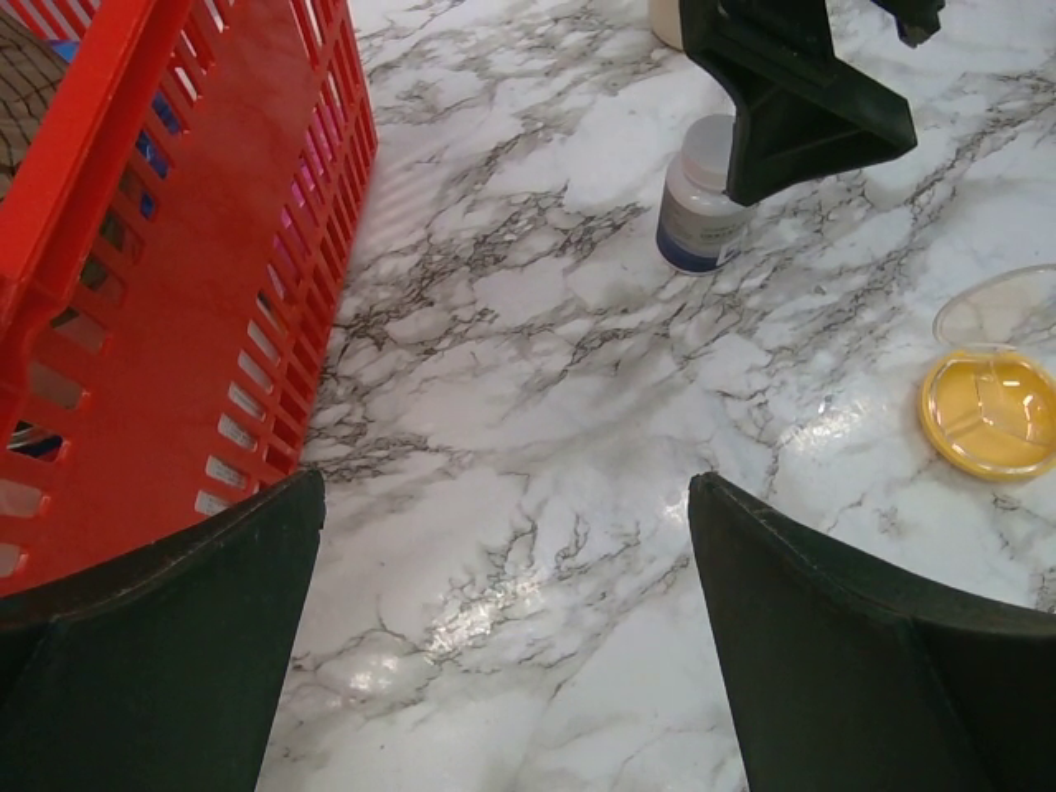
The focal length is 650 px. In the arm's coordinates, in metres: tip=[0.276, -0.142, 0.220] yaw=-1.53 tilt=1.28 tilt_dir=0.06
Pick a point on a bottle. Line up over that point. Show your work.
Bottle: at (702, 223)
Going straight down, the gripper lands at: (550, 595)
Offset right in the image ≈ 0.089 m
Offset up in the image ≈ 0.187 m
Image right, in the arm's axes = (cos(yaw), sin(yaw)) = (cos(-1.53), sin(-1.53)) = (0.041, -0.999)
Image up, in the arm's axes = (-sin(yaw), cos(yaw)) = (0.999, 0.041)
Move = offset right · image right + offset up · image up = 0.089 · (0.041, -0.999) + 0.187 · (0.999, 0.041) = (0.190, -0.081) m
Goal = tip + move = (0.276, -0.142) + (0.190, -0.081) = (0.466, -0.223) m
Length of the move = √(0.190² + (-0.081)²) = 0.207 m
Lined up to begin with (within 0.02 m)? 0.207 ≥ 0.02, so no
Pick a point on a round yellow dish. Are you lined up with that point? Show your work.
Round yellow dish: at (987, 403)
Going straight down, the gripper lands at: (550, 595)
Offset right in the image ≈ 0.241 m
Offset up in the image ≈ 0.096 m
Image right, in the arm's axes = (cos(yaw), sin(yaw)) = (cos(-1.53), sin(-1.53)) = (0.041, -0.999)
Image up, in the arm's axes = (-sin(yaw), cos(yaw)) = (0.999, 0.041)
Move = offset right · image right + offset up · image up = 0.241 · (0.041, -0.999) + 0.096 · (0.999, 0.041) = (0.106, -0.237) m
Goal = tip + move = (0.276, -0.142) + (0.106, -0.237) = (0.382, -0.379) m
Length of the move = √(0.106² + (-0.237)²) = 0.260 m
Lined up (within 0.02 m)? 0.260 ≥ 0.02, so no
